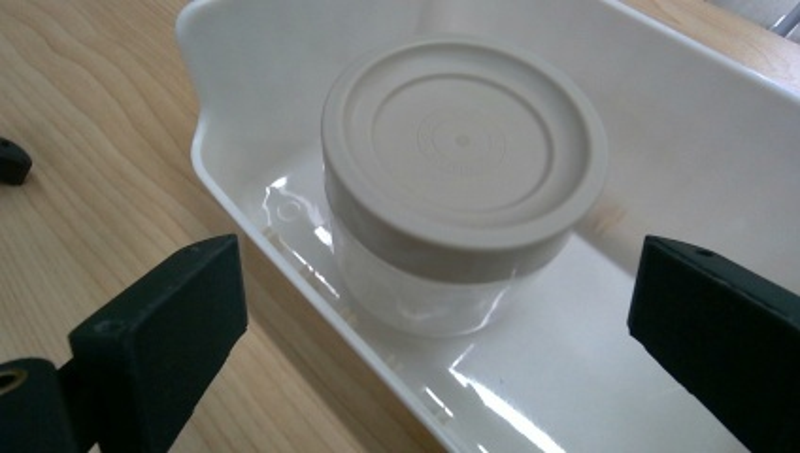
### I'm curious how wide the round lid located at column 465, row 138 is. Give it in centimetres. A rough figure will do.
About 8 cm.

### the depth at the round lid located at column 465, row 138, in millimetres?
122 mm or so.

